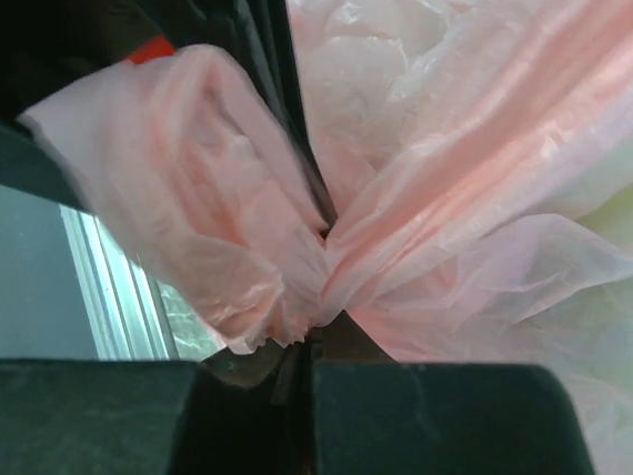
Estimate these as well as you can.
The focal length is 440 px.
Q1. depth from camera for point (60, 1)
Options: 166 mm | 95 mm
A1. 95 mm

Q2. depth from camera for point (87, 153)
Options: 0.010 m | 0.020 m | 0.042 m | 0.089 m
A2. 0.089 m

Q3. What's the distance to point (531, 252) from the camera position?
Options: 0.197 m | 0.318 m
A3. 0.197 m

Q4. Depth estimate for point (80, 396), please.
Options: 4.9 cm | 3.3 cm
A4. 3.3 cm

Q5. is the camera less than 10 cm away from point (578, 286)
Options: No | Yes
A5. No

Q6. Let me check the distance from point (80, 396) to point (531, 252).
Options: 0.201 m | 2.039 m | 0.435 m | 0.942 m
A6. 0.201 m

